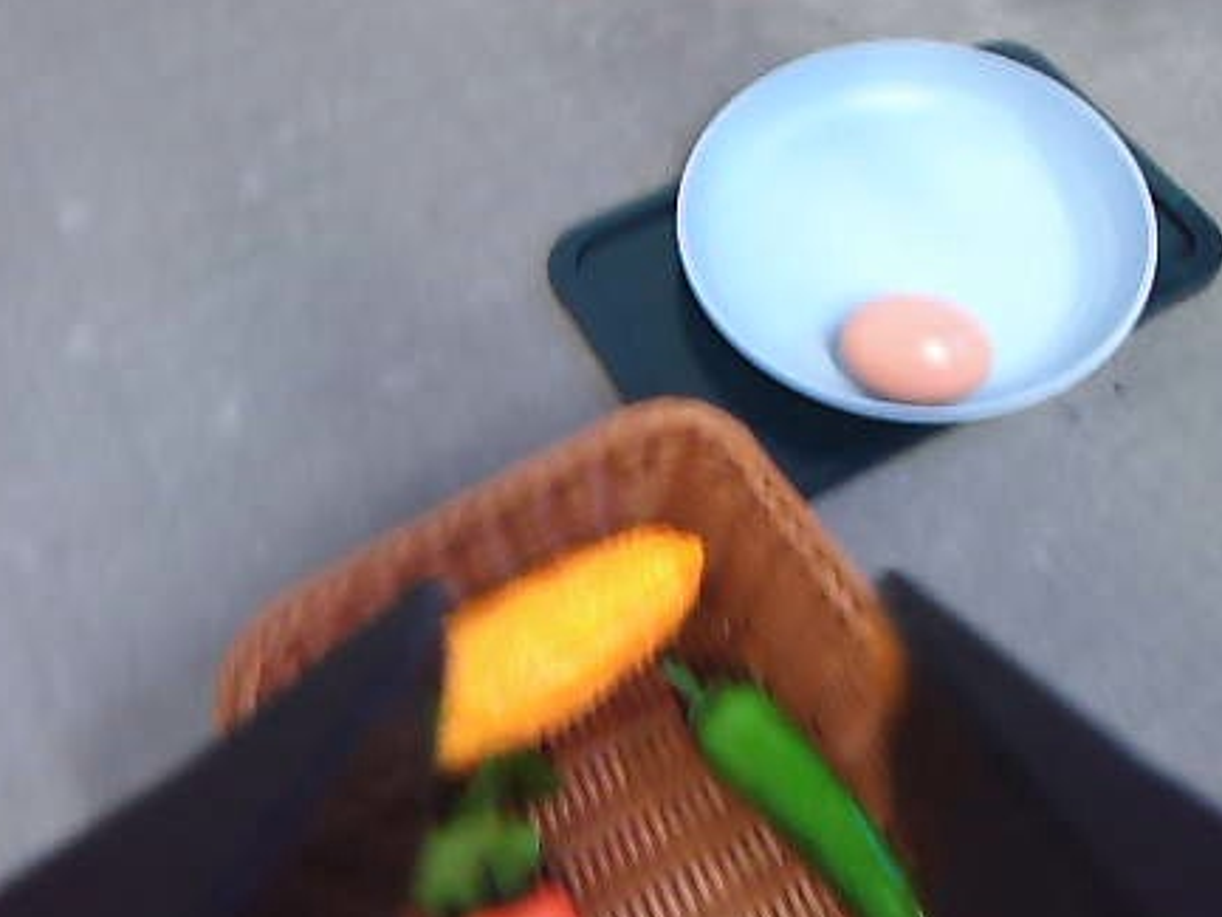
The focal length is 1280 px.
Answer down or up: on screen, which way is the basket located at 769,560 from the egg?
Down.
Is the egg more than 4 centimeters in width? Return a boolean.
True
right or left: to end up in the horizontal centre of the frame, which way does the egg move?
Left.
